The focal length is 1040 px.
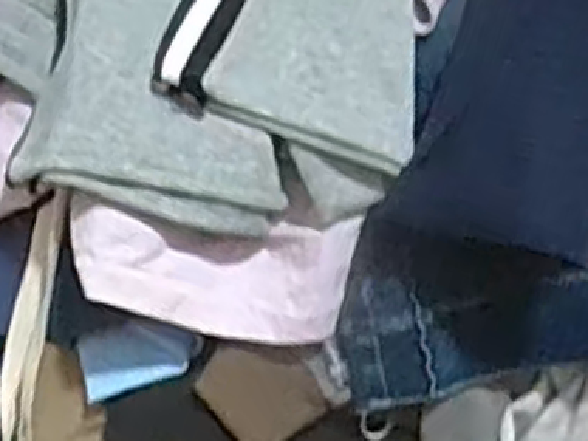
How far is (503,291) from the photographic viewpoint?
617mm

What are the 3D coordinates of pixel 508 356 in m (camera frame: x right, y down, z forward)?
(0.124, 0.078, 0.628)

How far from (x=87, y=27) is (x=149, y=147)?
88 millimetres

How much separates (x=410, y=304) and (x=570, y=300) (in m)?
0.091

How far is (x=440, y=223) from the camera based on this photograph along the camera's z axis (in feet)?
1.899

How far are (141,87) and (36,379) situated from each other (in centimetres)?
20.6

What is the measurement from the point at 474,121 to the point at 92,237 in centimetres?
21.9

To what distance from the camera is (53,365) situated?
2.146ft

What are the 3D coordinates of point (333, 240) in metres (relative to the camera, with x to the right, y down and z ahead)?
(0.021, 0.011, 0.585)

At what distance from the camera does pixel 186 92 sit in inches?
22.87

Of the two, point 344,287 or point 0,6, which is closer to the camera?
point 344,287

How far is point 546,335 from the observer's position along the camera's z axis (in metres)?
0.624

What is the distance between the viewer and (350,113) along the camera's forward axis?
1.842 feet

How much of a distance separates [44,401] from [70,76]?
0.694 ft

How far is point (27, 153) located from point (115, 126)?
7.0cm

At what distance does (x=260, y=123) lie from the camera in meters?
0.576

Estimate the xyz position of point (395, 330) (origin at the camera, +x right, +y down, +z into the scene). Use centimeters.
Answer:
(5.8, 6.2, 61.7)

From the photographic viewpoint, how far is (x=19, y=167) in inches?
23.99

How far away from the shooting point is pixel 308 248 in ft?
1.937
